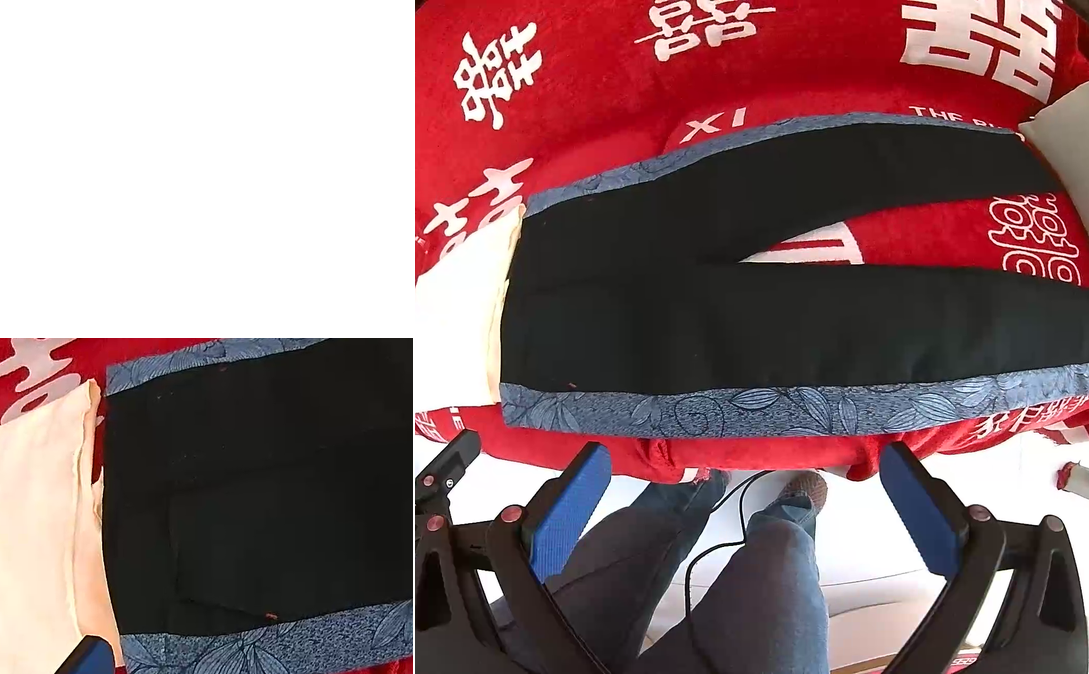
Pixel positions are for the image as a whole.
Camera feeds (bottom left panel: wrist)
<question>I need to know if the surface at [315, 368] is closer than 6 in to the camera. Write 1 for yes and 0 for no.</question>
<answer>0</answer>
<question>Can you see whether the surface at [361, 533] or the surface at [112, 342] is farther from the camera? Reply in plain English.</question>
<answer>The surface at [112, 342], it's more distant.</answer>
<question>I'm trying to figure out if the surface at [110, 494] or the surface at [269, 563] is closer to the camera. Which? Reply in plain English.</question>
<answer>It looks like the surface at [269, 563] is nearer.</answer>
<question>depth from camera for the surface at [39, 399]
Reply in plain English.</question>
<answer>Roughly 19.9 in.</answer>
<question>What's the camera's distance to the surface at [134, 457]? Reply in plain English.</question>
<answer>15.3 in.</answer>
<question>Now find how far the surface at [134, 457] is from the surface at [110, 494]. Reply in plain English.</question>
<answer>Just about 1.8 in.</answer>
